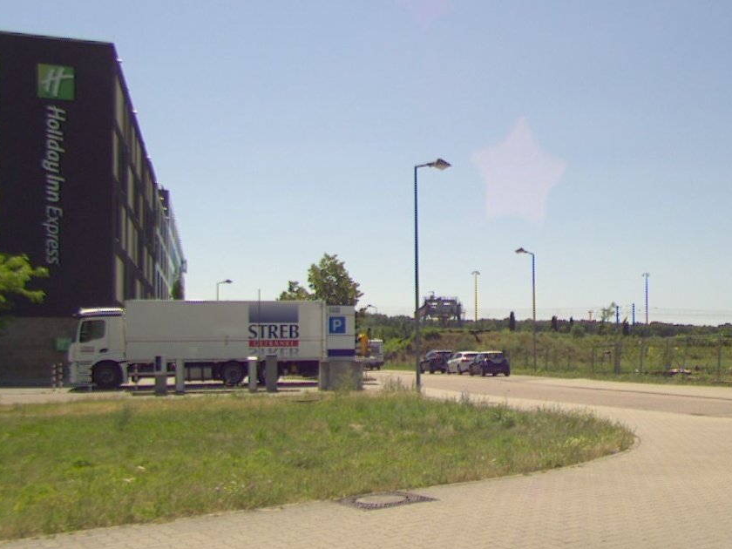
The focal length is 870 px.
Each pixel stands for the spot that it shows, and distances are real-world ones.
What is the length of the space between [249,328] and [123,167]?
20.5 metres

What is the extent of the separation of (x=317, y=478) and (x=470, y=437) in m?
5.25

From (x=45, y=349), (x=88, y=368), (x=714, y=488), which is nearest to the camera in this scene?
(x=714, y=488)

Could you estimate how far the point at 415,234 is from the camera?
1093 inches

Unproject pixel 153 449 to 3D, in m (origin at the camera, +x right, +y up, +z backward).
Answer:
(-2.97, -2.41, -12.76)

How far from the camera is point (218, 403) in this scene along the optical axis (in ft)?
75.4

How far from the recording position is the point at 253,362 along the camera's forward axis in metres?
31.1

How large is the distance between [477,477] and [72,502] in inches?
148

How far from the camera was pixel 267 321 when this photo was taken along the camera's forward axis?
3548cm

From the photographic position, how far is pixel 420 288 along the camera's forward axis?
2777 centimetres

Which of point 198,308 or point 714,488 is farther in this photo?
point 198,308

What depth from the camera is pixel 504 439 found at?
497 inches

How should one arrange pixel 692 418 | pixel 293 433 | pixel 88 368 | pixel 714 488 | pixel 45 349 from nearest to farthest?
pixel 714 488, pixel 293 433, pixel 692 418, pixel 88 368, pixel 45 349

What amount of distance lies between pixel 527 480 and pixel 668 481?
1.48 meters

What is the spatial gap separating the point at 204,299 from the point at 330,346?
630cm

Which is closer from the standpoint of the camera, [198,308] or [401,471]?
[401,471]

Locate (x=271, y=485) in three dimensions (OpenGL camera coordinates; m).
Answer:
(-0.88, -1.94, -8.33)

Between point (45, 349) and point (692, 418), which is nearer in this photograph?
point (692, 418)

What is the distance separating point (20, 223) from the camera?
44.9m

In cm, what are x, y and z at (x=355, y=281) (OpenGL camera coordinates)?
(-37, -41, -4325)

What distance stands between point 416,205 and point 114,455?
17.2 m

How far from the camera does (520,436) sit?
43.7 feet

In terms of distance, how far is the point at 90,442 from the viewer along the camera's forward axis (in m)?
13.8
